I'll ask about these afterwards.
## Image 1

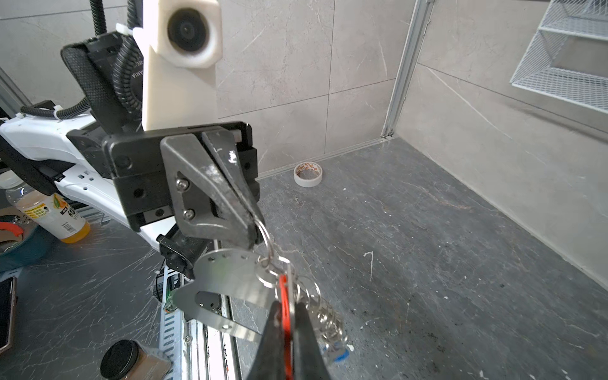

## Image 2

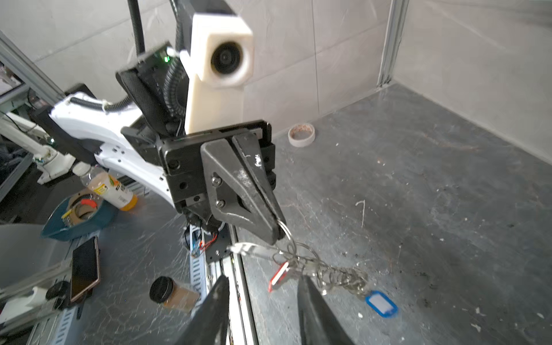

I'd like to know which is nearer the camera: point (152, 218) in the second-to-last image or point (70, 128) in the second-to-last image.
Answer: That would be point (152, 218) in the second-to-last image.
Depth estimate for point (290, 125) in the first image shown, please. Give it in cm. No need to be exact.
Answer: 72 centimetres or so.
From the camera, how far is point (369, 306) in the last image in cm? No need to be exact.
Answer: I'd estimate 36 centimetres.
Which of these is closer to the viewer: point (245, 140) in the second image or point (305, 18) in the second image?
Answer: It's point (245, 140) in the second image.
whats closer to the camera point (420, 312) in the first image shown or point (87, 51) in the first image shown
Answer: Pretty sure it's point (87, 51) in the first image shown.
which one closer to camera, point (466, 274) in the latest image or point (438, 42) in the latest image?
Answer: Point (466, 274) in the latest image is closer.
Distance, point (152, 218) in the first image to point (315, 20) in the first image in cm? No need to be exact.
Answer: Roughly 62 centimetres.
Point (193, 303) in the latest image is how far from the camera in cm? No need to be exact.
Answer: Estimated at 43 centimetres.
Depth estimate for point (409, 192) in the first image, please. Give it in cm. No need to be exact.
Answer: Maybe 62 centimetres.
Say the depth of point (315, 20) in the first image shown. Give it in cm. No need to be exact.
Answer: Somewhere near 56 centimetres.
